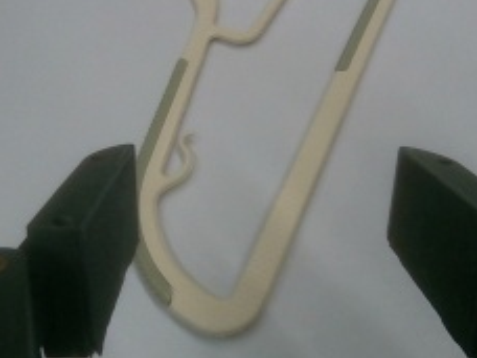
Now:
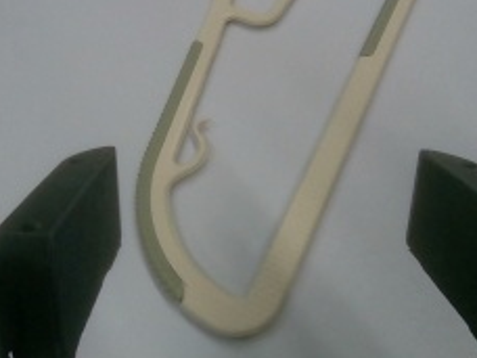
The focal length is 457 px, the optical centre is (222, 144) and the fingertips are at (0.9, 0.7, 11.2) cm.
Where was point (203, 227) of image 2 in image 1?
[190, 234]
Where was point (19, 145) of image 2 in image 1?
[14, 160]
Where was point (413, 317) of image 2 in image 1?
[386, 312]
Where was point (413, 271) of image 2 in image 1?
[388, 269]
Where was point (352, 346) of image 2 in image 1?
[329, 342]
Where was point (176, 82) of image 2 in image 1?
[163, 98]
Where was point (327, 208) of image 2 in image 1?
[306, 212]
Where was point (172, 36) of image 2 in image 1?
[158, 52]
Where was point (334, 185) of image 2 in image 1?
[312, 190]
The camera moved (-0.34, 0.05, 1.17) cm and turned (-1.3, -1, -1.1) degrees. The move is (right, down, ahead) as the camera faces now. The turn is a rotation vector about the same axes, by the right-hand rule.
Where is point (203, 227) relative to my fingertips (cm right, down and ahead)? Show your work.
Same point in image 1: (190, 234)
Lens distortion: small
With the camera's turn undone = (190, 234) rotated by (1.3, 1, 1.1) degrees = (197, 223)
Disparity in x = 197 − 203 = -6 px, too small to triangulate
Depth by eye ≈ 17.2 cm
Right of the camera = (x − centre x) × depth / focal length = (203 − 222) × 17.2 / 457 = -0.7 cm
Down from the camera = (y − centre y) × depth / focal length = (227 − 144) × 17.2 / 457 = 3.1 cm
Offset = (right, down, depth) − fingertips = (-0.7, 3.1, 17.2) − (0.9, 0.7, 11.2) = (-1.6, 2.4, 6.0) cm
Is that point where the fingertips would close? no
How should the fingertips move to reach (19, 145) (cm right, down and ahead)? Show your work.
Same point in image 1: (14, 160)
Lens distortion: small
With the camera's turn undone = (14, 160) rotated by (1.3, 1, 1.1) degrees = (23, 146)
Disparity in x = 23 − 19 = 4 px, too small to triangulate
Depth by eye ≈ 19.5 cm
Right of the camera = (x − centre x) × depth / focal length = (19 − 222) × 19.5 / 457 = -8.7 cm
Down from the camera = (y − centre y) × depth / focal length = (145 − 144) × 19.5 / 457 = 0.0 cm
Offset = (right, down, depth) − fingertips = (-8.7, 0.0, 19.5) − (0.9, 0.7, 11.2) = (-9.6, -0.7, 8.3) cm
Is that point where the fingertips would close? no
